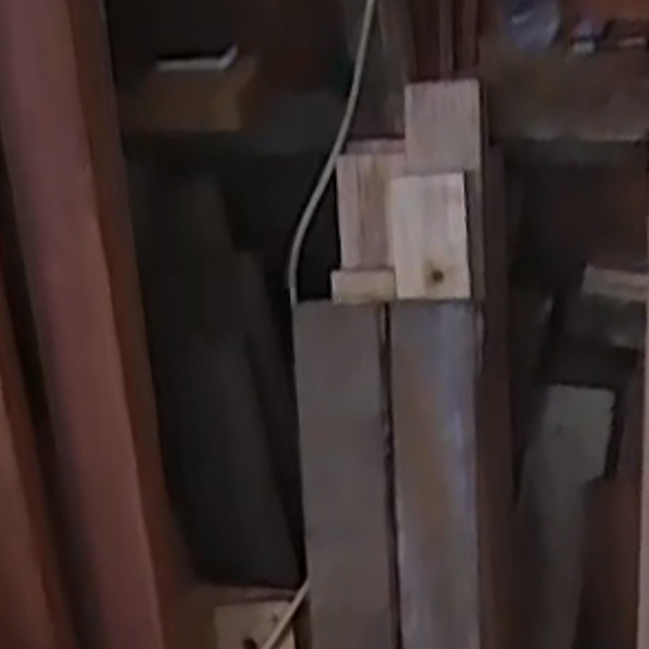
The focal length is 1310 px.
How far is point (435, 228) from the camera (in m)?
1.487
